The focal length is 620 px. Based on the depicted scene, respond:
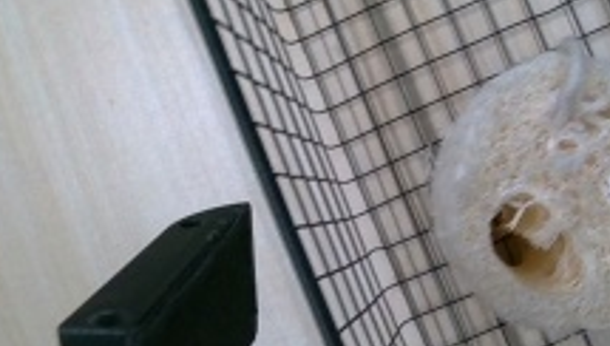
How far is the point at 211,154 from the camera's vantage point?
0.235 meters

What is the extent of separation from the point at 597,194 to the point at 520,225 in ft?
0.058

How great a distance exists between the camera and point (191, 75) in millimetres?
238

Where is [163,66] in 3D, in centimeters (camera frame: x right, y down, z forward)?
(-5.0, -3.9, 24.1)

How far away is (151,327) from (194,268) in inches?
0.51

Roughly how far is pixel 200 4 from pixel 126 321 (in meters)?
0.097

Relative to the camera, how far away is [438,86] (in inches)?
8.32

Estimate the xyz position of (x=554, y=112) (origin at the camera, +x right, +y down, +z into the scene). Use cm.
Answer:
(5.0, -1.2, 11.8)

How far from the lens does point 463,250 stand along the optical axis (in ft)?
0.420

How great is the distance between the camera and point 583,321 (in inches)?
4.91

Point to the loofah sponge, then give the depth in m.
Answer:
(583, 191), 0.122 m

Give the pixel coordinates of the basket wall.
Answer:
(290,222)

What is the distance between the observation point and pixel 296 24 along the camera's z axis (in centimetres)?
22.7

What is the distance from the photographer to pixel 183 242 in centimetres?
8.7

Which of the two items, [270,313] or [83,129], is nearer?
[270,313]

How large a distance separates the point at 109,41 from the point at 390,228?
0.413ft

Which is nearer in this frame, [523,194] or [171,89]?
[523,194]

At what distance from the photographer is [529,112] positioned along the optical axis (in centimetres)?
11.9
